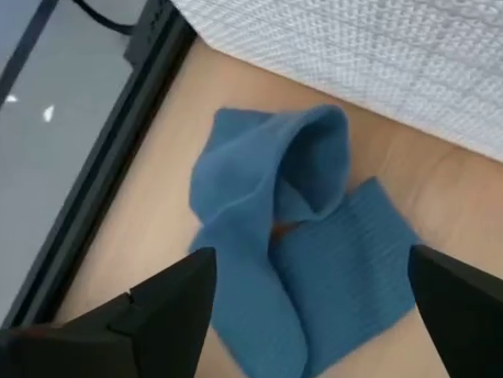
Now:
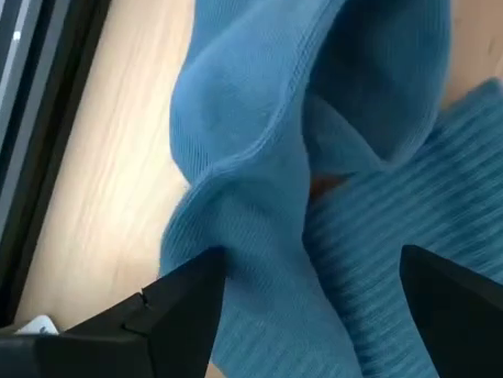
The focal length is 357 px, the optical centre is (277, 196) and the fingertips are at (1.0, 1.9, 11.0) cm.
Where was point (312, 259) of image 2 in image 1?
[275, 269]
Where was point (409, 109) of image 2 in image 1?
[329, 190]
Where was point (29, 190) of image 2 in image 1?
[91, 218]
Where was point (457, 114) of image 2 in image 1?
[356, 194]
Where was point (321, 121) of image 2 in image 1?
[283, 189]
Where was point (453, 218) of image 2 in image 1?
[356, 250]
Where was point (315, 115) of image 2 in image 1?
[280, 186]
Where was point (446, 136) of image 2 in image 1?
[351, 205]
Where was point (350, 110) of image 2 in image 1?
[300, 189]
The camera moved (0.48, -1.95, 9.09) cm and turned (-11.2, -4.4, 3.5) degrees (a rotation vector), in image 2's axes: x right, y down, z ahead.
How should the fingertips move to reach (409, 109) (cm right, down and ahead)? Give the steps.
Match in image 1: (329, 190)
Lens distortion: small
Without the rotation = (329, 190) rotated by (11.2, 4.4, -3.5) degrees = (356, 114)
Parallax in x = 356 - 409 = -53 px
Pixels from centre = 356 - 277 = 79 px
Depth = (focal length * move right - pixels from centre * move ahead) / parallax = (357 * 0.48 - 79 * 9.09) / (-53) = (171.36 - 718.11) / (-53) = -546.75 / (-53) = 10.3 cm
Right of the camera = (x - centre x) * depth / focal length = (409 - 277) * 10.3 / 357 = 3.8 cm
Down from the camera = (y - centre y) * depth / focal length = (109 - 196) * 10.3 / 357 = -2.5 cm
Offset = (right, down, depth) - fingertips = (3.8, -2.5, 10.3) - (1.0, 1.9, 11.0) = (2.8, -4.4, -0.7) cm
Between the fingers? no
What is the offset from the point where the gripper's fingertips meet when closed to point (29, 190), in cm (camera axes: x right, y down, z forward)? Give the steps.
Match in image 1: (91, 218)
Lens distortion: small
Without the rotation = (91, 218) rotated by (11.2, 4.4, -3.5) degrees = (123, 159)
Parallax in x = 123 - 29 = 94 px
Pixels from centre = 123 - 277 = -154 px
Depth = (focal length * move right - pixels from centre * move ahead) / parallax = (357 * 0.48 - (-154) * 9.09) / 94 = (171.36 - (-1399.86)) / 94 = 1571.22 / 94 = 16.7 cm
Right of the camera: about -11.8 cm
Down from the camera: about -0.3 cm
Offset = (right, down, depth) - fingertips = (-11.8, -0.3, 16.7) - (1.0, 1.9, 11.0) = (-12.8, -2.2, 5.7) cm
Between the fingers? no
